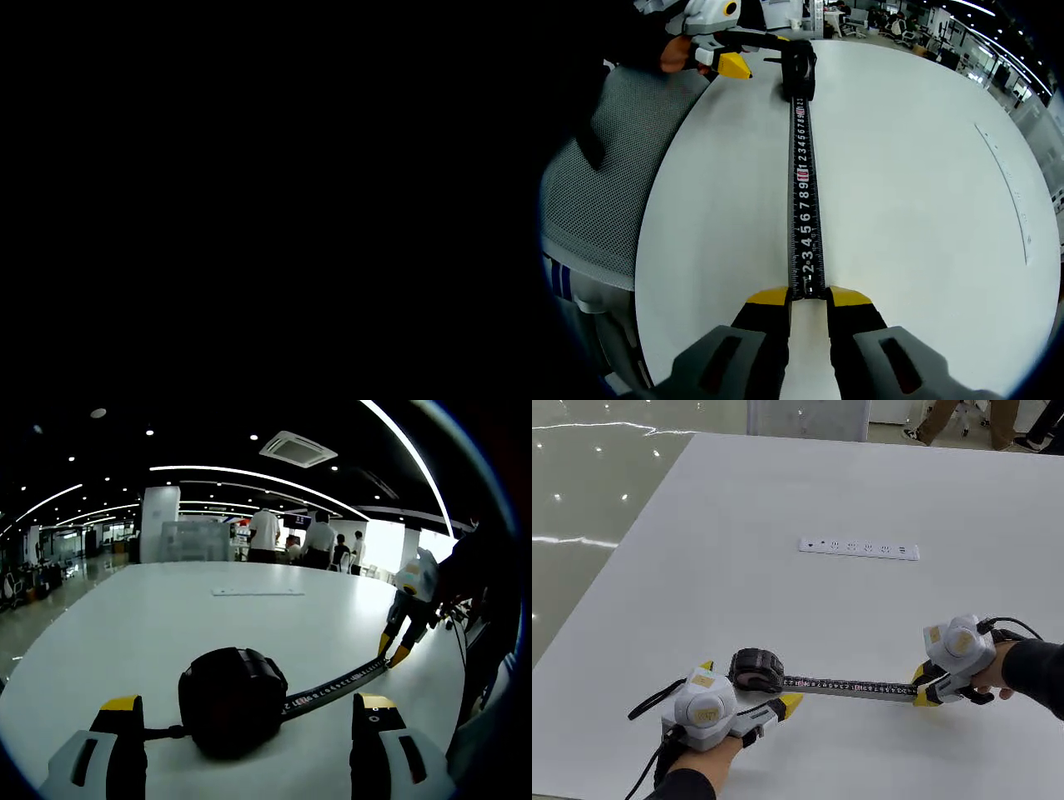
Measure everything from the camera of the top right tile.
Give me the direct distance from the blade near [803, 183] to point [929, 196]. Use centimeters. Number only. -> 13.5
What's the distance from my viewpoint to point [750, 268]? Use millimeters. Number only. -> 136
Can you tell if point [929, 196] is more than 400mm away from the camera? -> No
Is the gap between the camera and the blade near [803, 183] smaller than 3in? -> No
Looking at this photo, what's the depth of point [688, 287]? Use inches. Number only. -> 5.0
